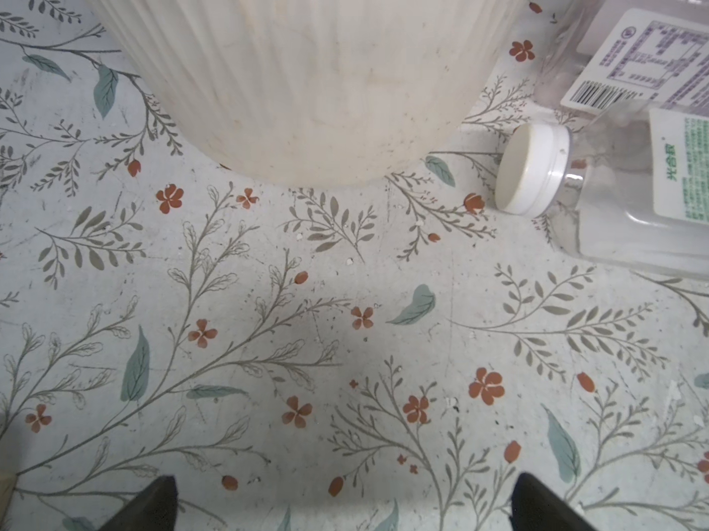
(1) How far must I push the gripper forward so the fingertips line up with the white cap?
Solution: approx. 9.9 centimetres
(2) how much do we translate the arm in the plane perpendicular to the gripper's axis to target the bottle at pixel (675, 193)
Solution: 14.2 centimetres to the right, 6.1 centimetres up
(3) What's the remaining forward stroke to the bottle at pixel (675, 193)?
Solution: approx. 8.6 centimetres
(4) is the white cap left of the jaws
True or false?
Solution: false
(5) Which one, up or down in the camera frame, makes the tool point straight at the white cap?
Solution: up
